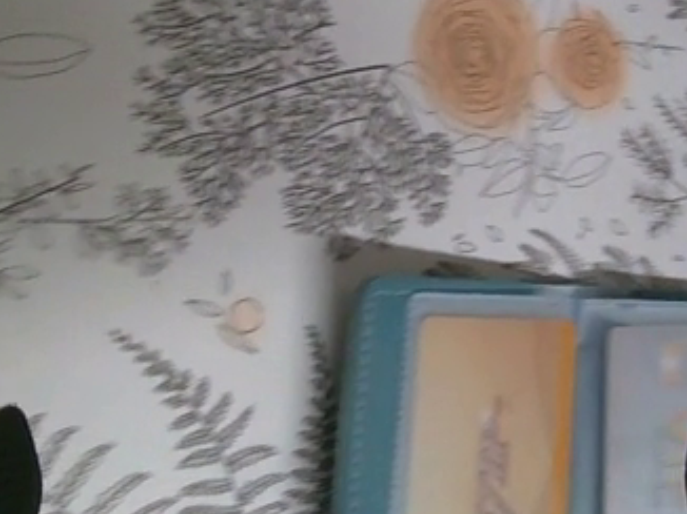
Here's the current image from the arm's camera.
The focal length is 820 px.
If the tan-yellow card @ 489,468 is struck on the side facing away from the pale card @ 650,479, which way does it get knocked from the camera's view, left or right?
right

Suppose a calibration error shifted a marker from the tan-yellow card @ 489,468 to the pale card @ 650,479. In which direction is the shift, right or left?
right

